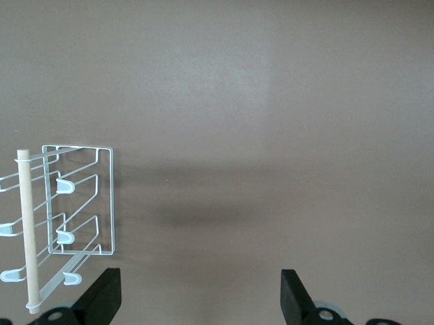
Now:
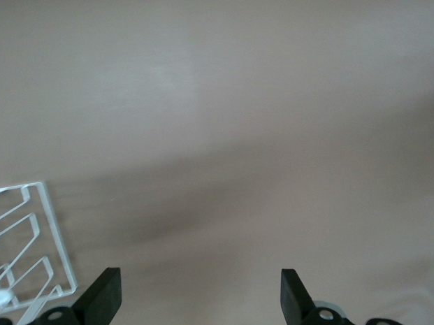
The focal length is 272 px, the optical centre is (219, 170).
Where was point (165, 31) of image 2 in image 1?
[254, 40]
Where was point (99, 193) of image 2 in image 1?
[157, 171]
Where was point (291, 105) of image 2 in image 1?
[354, 133]
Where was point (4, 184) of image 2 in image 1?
[82, 143]
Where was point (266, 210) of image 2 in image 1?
[305, 226]
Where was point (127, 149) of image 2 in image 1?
[192, 137]
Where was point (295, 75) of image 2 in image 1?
[365, 104]
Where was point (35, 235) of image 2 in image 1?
[94, 195]
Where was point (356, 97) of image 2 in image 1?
[421, 139]
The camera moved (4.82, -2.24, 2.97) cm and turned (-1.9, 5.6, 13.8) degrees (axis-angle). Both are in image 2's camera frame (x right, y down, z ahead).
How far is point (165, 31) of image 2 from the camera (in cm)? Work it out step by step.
In image 1: (254, 40)
Lens distortion: small
Without the rotation = (254, 40) rotated by (1.9, -5.6, -13.8) degrees = (194, 28)
Disparity in x = 194 - 165 = 29 px
Pixels from centre = 194 - 219 = -25 px
Depth = (focal length × move right - pixels from centre × move ahead) / disparity = (272 × 4.82 - (-25) × 2.97) / 29 = (1311.04 - (-74.25)) / 29 = 1385.29 / 29 = 47.8 cm
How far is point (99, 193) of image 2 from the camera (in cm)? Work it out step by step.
In image 1: (157, 171)
Lens distortion: small
Without the rotation = (157, 171) rotated by (1.9, -5.6, -13.8) degrees = (130, 180)
Disparity in x = 130 - 99 = 31 px
Pixels from centre = 130 - 219 = -89 px
Depth = (focal length × move right - pixels from centre × move ahead) / disparity = (272 × 4.82 - (-89) × 2.97) / 31 = (1311.04 - (-264.33)) / 31 = 1575.37 / 31 = 50.8 cm
